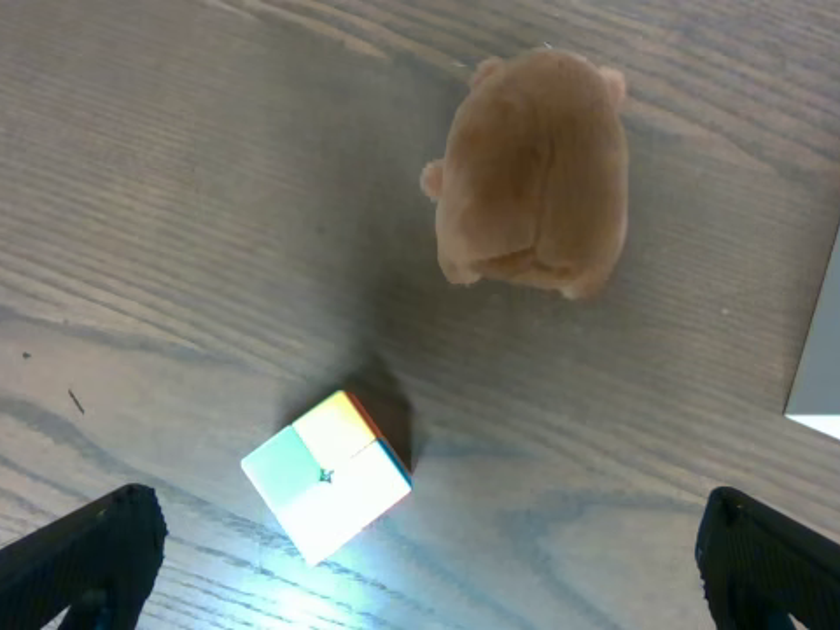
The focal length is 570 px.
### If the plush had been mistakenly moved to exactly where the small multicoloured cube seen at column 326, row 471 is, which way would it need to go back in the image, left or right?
right

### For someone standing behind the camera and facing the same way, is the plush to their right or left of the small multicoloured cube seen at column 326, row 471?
right

